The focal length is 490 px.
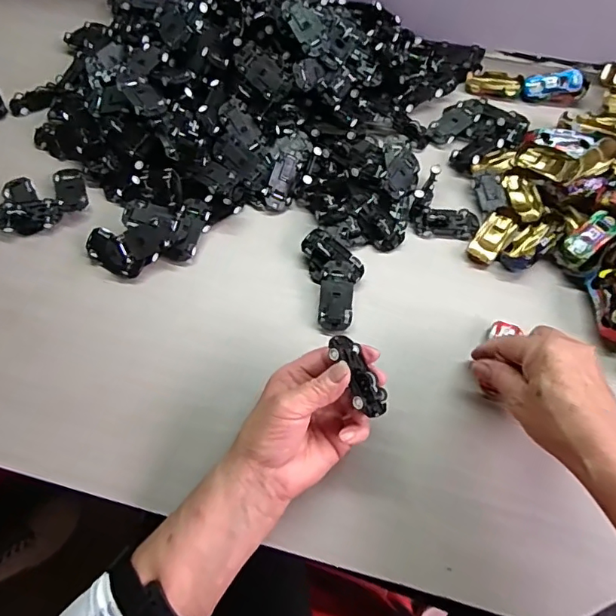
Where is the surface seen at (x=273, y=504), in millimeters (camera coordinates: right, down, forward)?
(-26, 140, 365)

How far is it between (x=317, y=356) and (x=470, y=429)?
142 millimetres

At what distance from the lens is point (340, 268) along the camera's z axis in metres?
0.462

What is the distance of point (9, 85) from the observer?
0.578m

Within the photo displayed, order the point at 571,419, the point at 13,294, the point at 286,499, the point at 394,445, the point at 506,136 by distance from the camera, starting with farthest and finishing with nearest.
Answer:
the point at 506,136, the point at 13,294, the point at 394,445, the point at 286,499, the point at 571,419

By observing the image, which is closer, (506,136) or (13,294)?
(13,294)

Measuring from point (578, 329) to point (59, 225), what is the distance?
19.93 inches

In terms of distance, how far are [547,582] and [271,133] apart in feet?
1.472

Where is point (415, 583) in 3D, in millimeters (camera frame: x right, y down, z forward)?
(77, 200, 384)

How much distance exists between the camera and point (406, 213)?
507 millimetres

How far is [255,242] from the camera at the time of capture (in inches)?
19.24

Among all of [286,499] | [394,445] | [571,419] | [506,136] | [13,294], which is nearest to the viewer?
[571,419]

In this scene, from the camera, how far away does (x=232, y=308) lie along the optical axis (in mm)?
459

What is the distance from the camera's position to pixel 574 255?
474 mm

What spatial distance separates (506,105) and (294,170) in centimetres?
26.7

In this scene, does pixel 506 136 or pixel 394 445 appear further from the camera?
pixel 506 136

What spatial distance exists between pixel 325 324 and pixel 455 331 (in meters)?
0.117

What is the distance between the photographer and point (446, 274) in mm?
485

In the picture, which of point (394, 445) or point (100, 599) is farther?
point (394, 445)

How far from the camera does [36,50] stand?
0.609 meters

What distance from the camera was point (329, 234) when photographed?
47.7 centimetres

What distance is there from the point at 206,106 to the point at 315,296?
0.703ft

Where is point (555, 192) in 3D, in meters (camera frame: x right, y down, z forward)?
(0.250, -0.119, 0.512)
